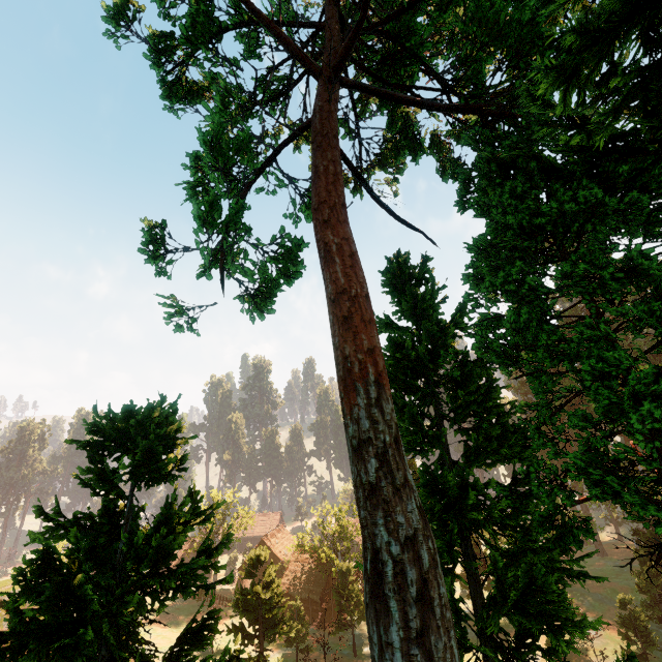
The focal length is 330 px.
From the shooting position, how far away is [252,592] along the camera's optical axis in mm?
28875

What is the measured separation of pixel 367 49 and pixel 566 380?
64.2 m

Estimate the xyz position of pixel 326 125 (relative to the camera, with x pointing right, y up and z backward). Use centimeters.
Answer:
(-17, 738, -1189)

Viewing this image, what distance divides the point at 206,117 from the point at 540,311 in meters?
15.6

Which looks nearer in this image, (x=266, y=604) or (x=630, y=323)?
(x=630, y=323)

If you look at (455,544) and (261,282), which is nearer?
(455,544)

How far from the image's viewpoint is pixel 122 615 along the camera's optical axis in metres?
9.60

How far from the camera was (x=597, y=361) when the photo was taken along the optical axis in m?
9.44

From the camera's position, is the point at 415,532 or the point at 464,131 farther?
the point at 464,131

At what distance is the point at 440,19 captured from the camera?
1647cm

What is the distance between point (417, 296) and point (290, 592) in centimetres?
5142

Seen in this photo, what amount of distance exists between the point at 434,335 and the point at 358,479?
25.8ft

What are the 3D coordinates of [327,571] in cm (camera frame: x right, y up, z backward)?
(-51, -3372, -4641)

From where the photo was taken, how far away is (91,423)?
12.2m

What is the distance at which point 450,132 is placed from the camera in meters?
19.5

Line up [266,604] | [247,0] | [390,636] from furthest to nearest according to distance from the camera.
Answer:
[266,604] > [247,0] > [390,636]

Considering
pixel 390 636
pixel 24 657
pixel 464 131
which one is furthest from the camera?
pixel 464 131

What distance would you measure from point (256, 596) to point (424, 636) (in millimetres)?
30916

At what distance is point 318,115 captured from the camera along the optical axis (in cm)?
1231

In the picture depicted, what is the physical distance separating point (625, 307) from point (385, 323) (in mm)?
8167

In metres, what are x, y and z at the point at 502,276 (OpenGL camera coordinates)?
(6.30, 2.00, -12.18)

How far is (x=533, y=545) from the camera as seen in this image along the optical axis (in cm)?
1122

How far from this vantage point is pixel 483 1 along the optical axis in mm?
14344
